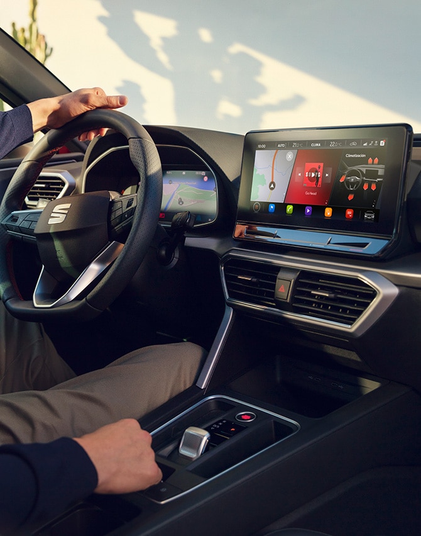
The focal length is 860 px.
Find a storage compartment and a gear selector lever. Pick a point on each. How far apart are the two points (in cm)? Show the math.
Storage compartment: pixel (303, 386), depth ≈ 127.3 cm
Gear selector lever: pixel (193, 442), depth ≈ 111.5 cm
Offset in the image plane ≈ 16.7 cm
Depth offset = 127.3 − 111.5 = 15.8 cm
Distance = √(offset in the image plane² + depth offset²) = √(16.7² + 15.8²) = 23.0 cm
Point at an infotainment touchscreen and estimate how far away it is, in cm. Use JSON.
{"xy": [323, 185], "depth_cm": 118.5}
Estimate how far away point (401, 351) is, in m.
1.134
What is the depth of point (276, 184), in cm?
123.8
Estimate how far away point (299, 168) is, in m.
1.208
